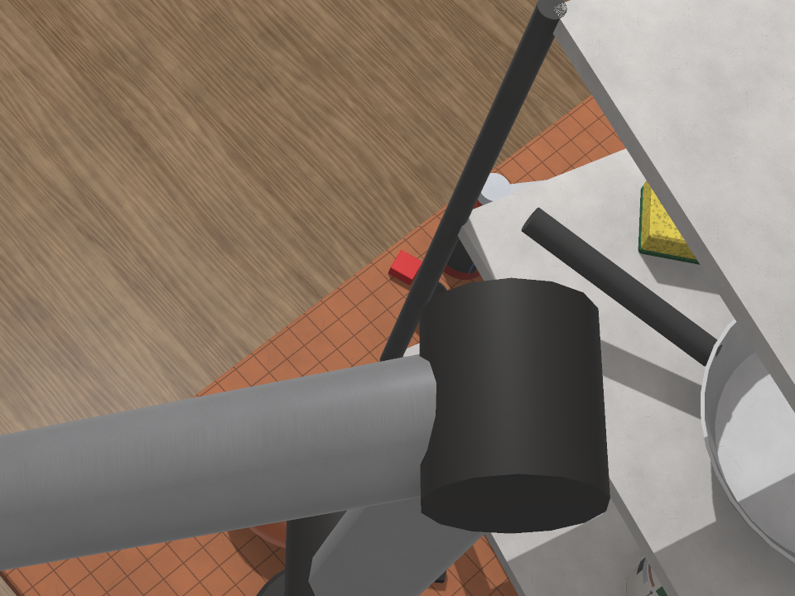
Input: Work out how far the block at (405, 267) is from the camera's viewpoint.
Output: 149 cm
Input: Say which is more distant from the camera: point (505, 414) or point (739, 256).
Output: point (739, 256)
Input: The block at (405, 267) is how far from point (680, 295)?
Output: 36 cm
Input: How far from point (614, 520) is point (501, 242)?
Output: 35 cm
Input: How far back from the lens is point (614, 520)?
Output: 141 cm
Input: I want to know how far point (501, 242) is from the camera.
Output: 120 cm
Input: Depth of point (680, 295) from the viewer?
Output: 121 cm
